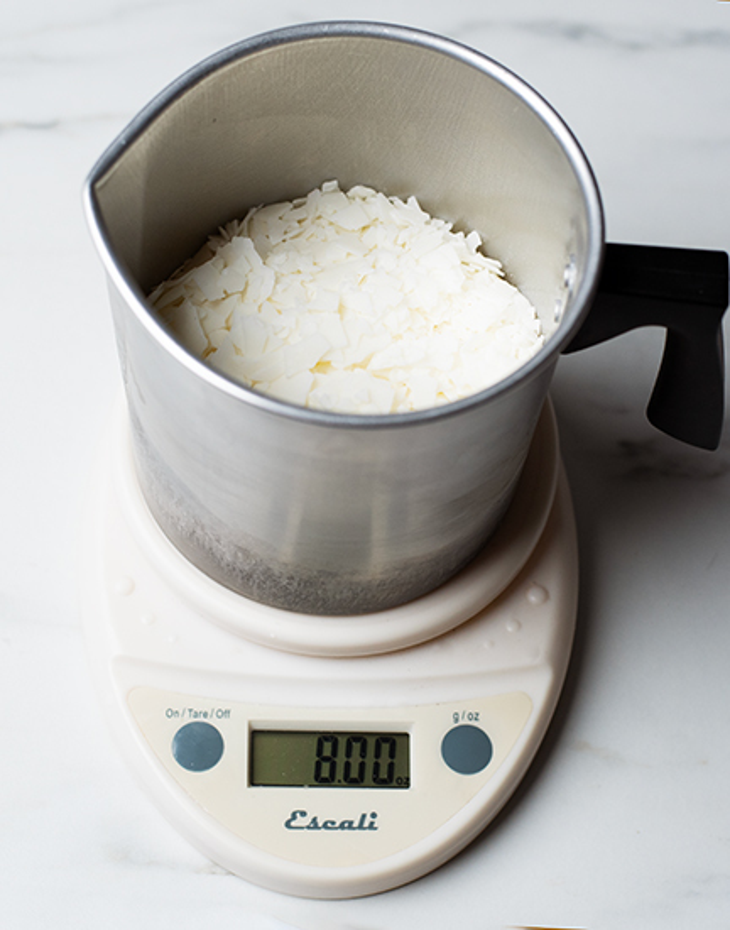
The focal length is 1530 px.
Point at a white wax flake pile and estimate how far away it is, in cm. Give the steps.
Pixel: (350, 306)
Edge pixels: (161, 286), (539, 327)
Span in the image = sqrt((539 - 161)^2 + (327 - 286)^2) = 380 px
True span ≈ 11.8 cm
Depth = focal length * true span / span in the image = 1530 * 11.8 / 380 = 47.5 cm
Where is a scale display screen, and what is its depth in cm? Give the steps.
Pixel: (330, 760)
Edge pixels: (250, 758), (409, 760)
Span in the image = sqrt((409 - 250)^2 + (760 - 758)^2) = 159 px
True span ≈ 4.9 cm
Depth = focal length * true span / span in the image = 1530 * 4.9 / 159 = 47.2 cm
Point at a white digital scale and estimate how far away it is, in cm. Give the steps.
Pixel: (328, 692)
Edge pixels: (98, 689), (558, 692)
Span in the image = sqrt((558 - 98)^2 + (692 - 689)^2) = 460 px
True span ≈ 14.2 cm
Depth = focal length * true span / span in the image = 1530 * 14.2 / 460 = 47.2 cm
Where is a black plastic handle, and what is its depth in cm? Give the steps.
Pixel: (685, 322)
Edge pixels: (639, 246), (712, 448)
Span in the image = sqrt((712 - 639)^2 + (448 - 246)^2) = 215 px
True span ≈ 6.1 cm
Depth = focal length * true span / span in the image = 1530 * 6.1 / 215 = 43.4 cm
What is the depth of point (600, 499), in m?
0.543
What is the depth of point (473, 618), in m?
0.490
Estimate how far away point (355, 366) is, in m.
0.459
